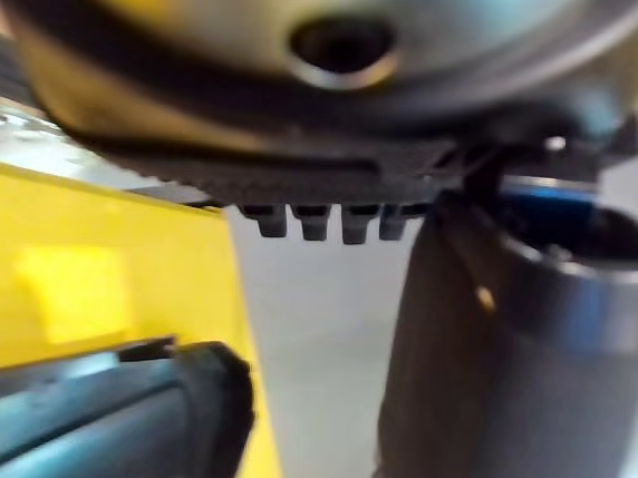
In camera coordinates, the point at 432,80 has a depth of 4.6 cm.
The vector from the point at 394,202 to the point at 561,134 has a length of 3.6 cm.
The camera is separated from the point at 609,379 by 4.4 cm.
